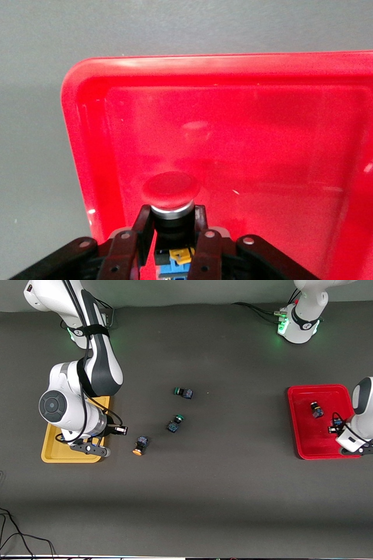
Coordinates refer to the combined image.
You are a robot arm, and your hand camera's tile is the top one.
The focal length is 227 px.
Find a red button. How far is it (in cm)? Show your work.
Location: (170, 189)
Edges: (142, 191), (198, 188)
Apparent size = √((198 − 142)² + (191 − 188)²) = 56 px
Real size ≈ 3.6 cm
Distance from the camera = focal length × real size ÷ apparent size = 227 × 3.6 ÷ 56 = 14.6 cm
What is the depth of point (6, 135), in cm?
24.0
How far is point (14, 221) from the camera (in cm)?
28.9
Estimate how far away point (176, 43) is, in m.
0.177
